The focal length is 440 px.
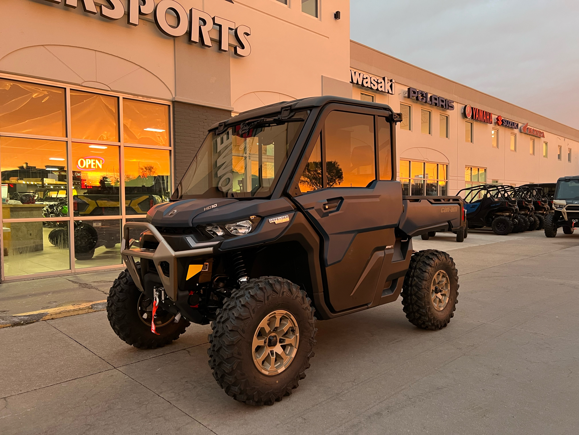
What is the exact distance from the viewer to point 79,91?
903cm

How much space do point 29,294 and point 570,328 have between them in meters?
7.68

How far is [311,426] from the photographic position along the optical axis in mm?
3039

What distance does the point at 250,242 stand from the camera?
337 centimetres

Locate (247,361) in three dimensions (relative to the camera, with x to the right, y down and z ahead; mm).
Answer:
(-306, 1041, 3217)

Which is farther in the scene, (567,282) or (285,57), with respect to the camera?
(285,57)

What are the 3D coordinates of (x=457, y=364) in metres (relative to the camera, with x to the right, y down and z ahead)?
(1.55, 1.36, 4.11)

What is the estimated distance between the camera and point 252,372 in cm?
326

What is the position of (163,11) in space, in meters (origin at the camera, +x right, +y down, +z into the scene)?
(-2.77, -4.51, 9.78)

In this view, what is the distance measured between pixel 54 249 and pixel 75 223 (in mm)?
651

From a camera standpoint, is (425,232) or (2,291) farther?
(2,291)

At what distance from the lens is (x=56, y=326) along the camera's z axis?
559 centimetres

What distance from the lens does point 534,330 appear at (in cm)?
519

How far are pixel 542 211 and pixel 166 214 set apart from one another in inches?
855

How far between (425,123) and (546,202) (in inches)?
276

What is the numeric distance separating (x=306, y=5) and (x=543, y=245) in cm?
1076

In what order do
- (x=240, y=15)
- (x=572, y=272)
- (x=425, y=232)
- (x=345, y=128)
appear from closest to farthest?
(x=345, y=128), (x=425, y=232), (x=572, y=272), (x=240, y=15)

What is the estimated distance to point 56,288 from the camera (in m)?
7.59

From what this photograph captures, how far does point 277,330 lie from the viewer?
352 centimetres

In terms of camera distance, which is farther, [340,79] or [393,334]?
[340,79]

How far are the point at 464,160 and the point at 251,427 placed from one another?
1015 inches

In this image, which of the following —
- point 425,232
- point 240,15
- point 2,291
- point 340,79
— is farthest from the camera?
point 340,79

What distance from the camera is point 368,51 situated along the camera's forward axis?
776 inches
